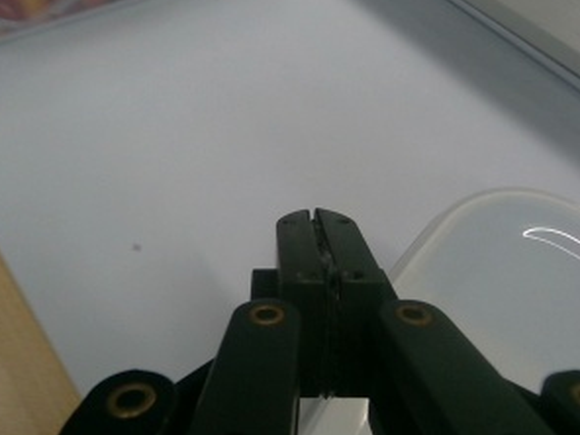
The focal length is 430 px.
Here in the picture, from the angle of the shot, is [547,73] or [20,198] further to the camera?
[547,73]

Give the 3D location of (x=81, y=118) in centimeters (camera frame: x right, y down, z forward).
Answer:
(-10.0, -4.7, 20.0)

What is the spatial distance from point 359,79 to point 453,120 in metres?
0.050

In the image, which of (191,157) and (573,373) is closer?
(573,373)

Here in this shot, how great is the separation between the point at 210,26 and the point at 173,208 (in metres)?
0.112

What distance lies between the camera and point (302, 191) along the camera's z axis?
7.41 inches

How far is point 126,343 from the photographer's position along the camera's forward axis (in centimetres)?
15.7

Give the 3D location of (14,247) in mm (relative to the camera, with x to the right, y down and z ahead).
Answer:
(-113, 13, 170)

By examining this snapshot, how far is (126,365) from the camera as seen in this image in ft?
0.503

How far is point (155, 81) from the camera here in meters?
0.212

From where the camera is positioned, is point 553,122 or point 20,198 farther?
point 553,122

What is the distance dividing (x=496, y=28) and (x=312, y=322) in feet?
0.725

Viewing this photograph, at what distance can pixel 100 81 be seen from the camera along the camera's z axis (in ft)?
0.691

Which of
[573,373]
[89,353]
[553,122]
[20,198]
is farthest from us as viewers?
[553,122]

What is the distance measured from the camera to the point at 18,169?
7.32 inches

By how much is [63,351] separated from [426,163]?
0.556ft

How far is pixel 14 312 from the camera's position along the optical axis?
0.526 feet

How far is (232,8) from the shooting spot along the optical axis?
0.237 metres

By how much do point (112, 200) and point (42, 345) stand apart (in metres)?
0.063

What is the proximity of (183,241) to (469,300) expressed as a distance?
0.384ft

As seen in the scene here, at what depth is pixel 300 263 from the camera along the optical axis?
3.43 inches

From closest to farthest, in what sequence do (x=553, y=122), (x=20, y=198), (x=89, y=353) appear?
1. (x=89, y=353)
2. (x=20, y=198)
3. (x=553, y=122)

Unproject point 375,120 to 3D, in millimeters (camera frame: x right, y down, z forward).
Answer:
(41, -47, 207)
